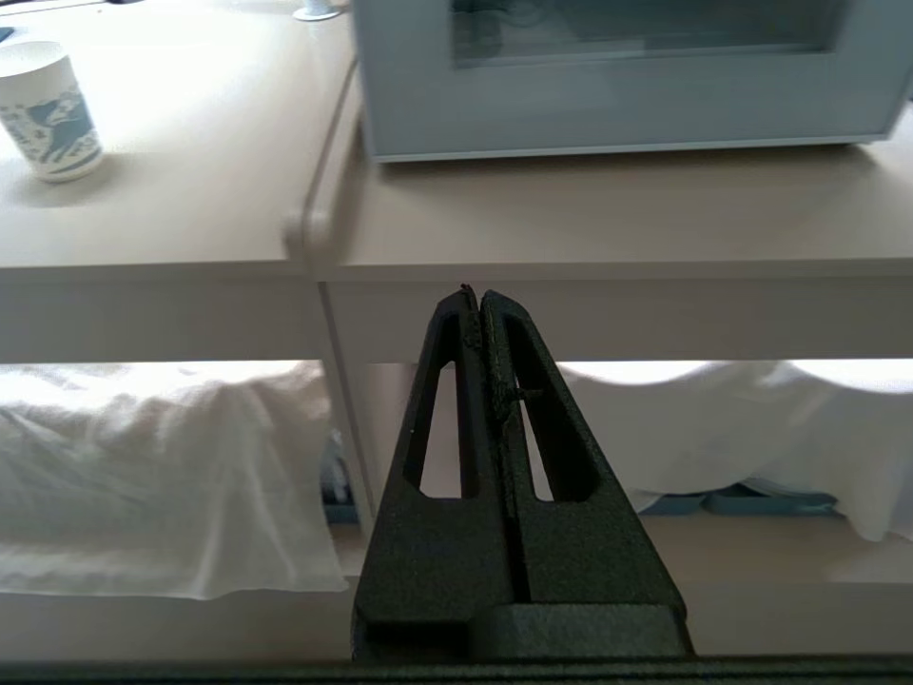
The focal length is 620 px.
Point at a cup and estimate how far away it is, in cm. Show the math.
Location: (21, 74)
Edge pixels: (7, 131), (76, 80)
Span in the image = sqrt((76 - 7)**2 + (131 - 80)**2) = 86 px
Physical span ~ 6.2 cm
Distance from the camera = focal length * physical span / span in the image = 620 * 6.2 / 86 = 44.7 cm
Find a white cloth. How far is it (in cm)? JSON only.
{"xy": [88, 479], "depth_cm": 75.7}
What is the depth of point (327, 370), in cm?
48.6
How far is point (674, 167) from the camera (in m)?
0.46
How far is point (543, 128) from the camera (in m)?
0.44
